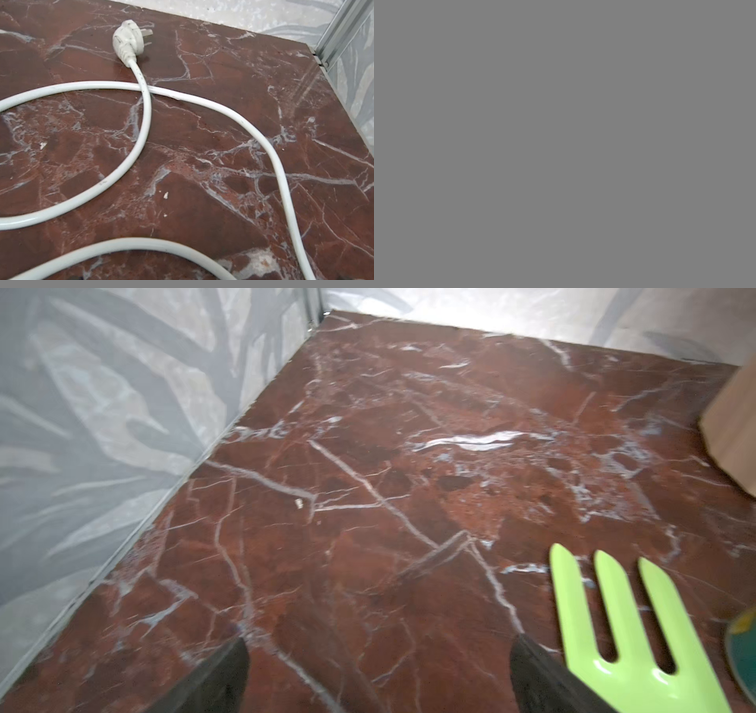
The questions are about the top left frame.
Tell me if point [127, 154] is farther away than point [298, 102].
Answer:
nope
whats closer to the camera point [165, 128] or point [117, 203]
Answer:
point [117, 203]
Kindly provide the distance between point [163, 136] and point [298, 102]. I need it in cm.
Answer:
19.1
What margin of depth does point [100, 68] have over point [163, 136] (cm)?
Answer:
3.7
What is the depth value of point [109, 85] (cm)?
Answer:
25.5
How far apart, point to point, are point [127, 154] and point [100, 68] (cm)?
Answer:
10.7
